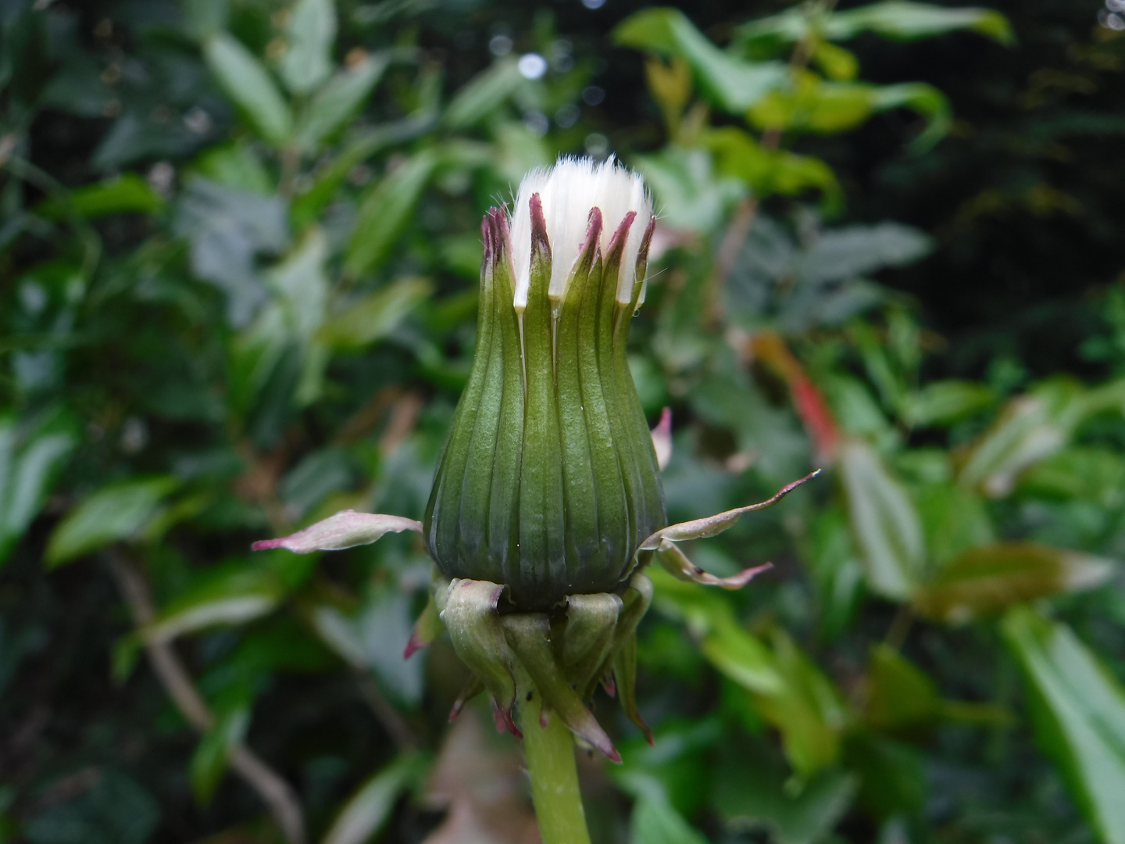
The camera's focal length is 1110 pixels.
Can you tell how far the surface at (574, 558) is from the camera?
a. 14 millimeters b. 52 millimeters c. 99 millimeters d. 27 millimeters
b
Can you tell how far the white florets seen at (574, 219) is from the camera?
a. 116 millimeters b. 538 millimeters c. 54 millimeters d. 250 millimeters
c
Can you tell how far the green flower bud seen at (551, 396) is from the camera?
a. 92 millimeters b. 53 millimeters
b
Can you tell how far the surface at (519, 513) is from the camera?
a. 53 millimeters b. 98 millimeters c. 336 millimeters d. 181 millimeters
a
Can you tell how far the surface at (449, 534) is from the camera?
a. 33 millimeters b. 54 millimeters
b
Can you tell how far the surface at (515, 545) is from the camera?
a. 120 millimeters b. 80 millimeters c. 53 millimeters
c
